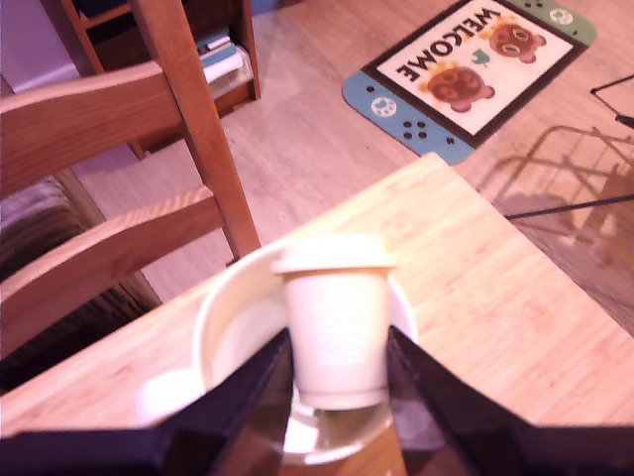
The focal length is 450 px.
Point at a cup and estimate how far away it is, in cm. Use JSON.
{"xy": [333, 273], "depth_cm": 10.7}
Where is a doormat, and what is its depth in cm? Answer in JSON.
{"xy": [450, 83], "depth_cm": 139.5}
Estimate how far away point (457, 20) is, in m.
1.548
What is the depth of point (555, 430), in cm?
5.4
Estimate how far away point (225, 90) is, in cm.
123.1
